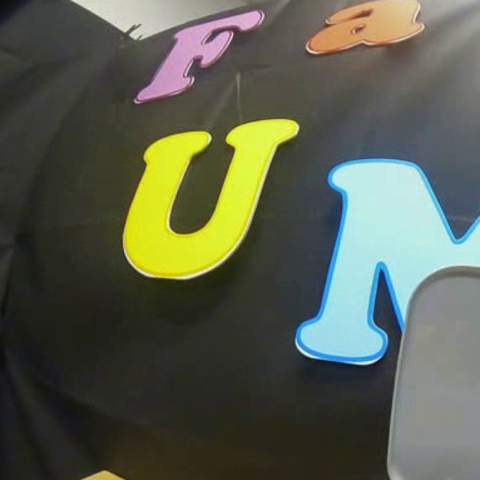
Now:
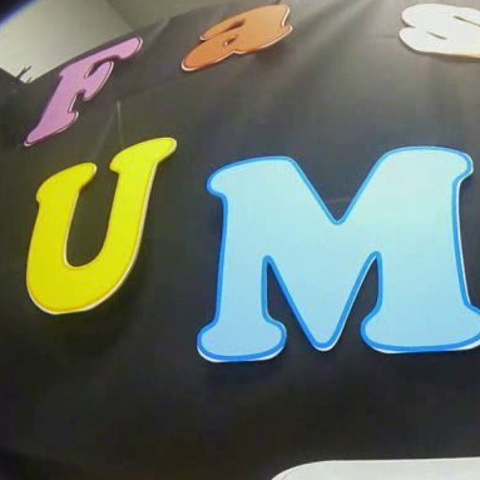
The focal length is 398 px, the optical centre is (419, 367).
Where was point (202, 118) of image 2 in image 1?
[327, 107]
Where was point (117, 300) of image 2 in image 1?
[217, 275]
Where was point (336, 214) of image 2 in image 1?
[457, 233]
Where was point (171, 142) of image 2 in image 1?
[293, 126]
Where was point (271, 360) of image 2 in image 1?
[368, 366]
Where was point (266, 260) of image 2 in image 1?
[379, 266]
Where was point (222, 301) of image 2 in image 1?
[328, 298]
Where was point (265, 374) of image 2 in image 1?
[359, 378]
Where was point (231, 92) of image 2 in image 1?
[361, 84]
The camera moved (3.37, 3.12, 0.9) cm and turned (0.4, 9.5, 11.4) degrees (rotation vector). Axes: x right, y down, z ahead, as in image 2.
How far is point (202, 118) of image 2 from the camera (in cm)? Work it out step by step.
Match in image 1: (327, 107)
Lens distortion: too large to triangulate
Depth ≈ 42.8 cm
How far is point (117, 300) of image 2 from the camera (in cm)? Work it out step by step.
Match in image 1: (217, 275)
Lens distortion: too large to triangulate
Depth ≈ 42.7 cm
